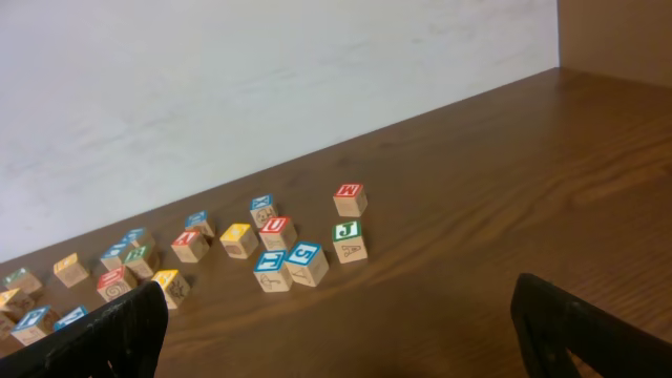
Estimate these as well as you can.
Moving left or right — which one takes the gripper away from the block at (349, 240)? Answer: left
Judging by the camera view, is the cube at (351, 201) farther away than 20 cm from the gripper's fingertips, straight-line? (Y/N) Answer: Y
